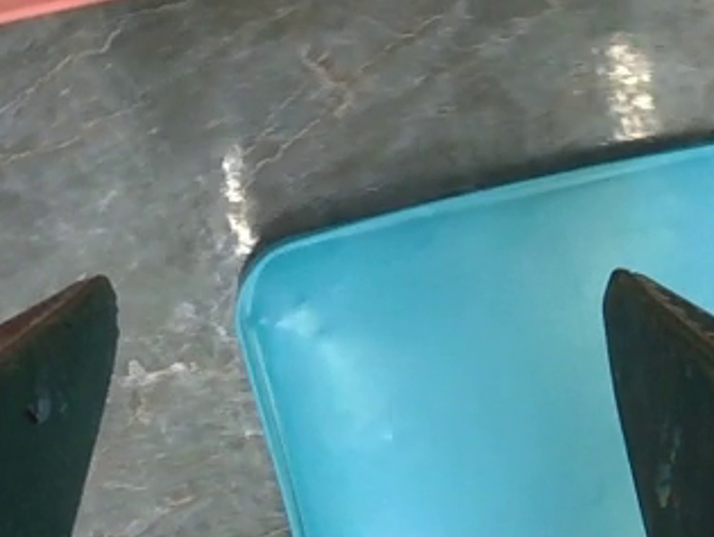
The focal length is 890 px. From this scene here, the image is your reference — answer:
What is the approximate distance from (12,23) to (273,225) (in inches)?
3.78

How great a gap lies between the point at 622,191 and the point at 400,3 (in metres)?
0.091

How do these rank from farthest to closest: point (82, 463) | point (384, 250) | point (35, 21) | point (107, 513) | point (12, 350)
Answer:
1. point (107, 513)
2. point (384, 250)
3. point (35, 21)
4. point (82, 463)
5. point (12, 350)

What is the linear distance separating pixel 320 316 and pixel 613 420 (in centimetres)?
10.4

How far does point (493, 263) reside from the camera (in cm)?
28.1

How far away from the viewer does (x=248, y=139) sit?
10.44 inches

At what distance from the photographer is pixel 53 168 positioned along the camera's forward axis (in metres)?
0.264

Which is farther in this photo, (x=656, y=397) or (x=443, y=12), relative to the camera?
(x=443, y=12)

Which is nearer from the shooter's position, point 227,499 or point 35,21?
point 35,21

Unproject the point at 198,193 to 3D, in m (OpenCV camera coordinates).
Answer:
(-0.048, -0.023, 0.269)

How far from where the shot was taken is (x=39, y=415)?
0.116 metres

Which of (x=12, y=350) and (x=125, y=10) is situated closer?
(x=12, y=350)

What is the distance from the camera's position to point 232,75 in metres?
0.259

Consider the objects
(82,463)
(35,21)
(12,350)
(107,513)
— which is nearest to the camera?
(12,350)

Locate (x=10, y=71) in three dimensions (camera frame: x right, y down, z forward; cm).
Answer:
(-10.1, -5.7, 25.5)

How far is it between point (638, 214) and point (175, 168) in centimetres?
14.4

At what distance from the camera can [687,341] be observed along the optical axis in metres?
0.112

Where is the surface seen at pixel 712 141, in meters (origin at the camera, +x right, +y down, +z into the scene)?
(0.110, -0.039, 0.269)

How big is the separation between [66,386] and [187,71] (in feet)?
0.496

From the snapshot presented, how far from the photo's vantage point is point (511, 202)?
27.5 centimetres

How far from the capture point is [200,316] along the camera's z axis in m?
0.281

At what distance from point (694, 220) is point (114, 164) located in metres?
0.181

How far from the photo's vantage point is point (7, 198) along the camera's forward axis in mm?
266
